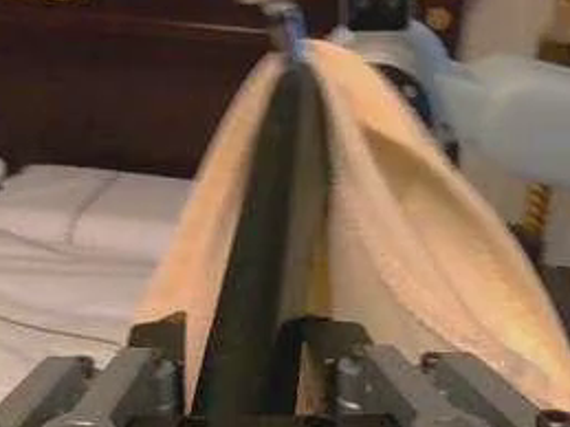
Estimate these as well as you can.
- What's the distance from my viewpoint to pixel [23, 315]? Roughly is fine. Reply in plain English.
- The depth at pixel [23, 315] is 3 ft.
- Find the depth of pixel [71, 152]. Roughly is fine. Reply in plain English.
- Pixel [71, 152] lies at roughly 6 ft from the camera.
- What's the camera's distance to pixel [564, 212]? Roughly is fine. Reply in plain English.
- The depth at pixel [564, 212] is 6 ft.
